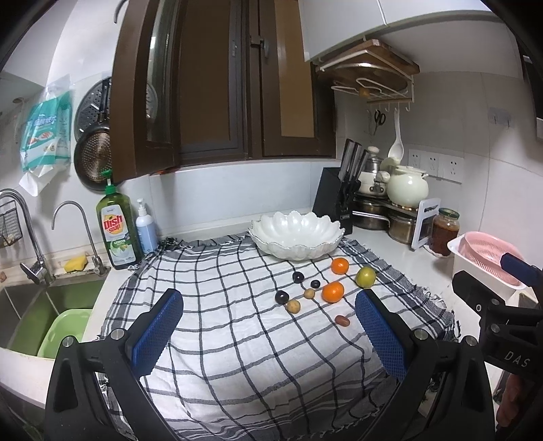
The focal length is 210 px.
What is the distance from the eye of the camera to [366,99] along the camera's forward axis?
0.687m

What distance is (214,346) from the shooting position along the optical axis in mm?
302

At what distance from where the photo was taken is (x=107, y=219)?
456 millimetres

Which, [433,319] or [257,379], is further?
[433,319]

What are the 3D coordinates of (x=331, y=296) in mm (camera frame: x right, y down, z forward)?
(123, 130, 387)

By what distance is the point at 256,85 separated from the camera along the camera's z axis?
25.76 inches

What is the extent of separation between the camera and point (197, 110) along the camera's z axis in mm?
686

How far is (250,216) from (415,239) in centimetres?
58.3

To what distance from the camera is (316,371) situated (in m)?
0.253

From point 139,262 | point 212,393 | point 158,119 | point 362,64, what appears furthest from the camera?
point 139,262

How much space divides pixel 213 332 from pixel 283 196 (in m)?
0.574

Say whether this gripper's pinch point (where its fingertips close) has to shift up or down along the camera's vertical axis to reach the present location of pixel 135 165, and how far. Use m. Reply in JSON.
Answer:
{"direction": "up", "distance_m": 0.158}

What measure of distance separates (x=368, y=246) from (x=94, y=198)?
0.930m

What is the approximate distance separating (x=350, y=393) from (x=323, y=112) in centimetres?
96.6

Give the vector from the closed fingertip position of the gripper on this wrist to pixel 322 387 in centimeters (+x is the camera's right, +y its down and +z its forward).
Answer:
(7.8, 19.4, 10.5)

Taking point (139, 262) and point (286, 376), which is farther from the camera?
point (139, 262)

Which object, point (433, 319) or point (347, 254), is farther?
point (347, 254)

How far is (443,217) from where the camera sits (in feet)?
1.646

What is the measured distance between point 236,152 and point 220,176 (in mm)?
193

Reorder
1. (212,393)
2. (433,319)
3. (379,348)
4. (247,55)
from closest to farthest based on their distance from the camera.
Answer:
1. (379,348)
2. (212,393)
3. (433,319)
4. (247,55)

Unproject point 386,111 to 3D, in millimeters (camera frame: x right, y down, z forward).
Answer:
(455, -463, 620)

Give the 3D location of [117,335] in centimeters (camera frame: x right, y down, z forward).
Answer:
(-6.3, 4.4, 6.2)

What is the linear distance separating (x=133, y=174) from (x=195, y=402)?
39.6 centimetres

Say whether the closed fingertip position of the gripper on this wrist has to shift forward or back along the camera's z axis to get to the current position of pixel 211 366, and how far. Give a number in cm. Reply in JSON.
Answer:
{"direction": "forward", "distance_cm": 13.3}

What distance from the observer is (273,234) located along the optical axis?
70.1 centimetres

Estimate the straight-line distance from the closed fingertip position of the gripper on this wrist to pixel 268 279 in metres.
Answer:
0.369

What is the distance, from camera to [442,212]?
1.641 ft
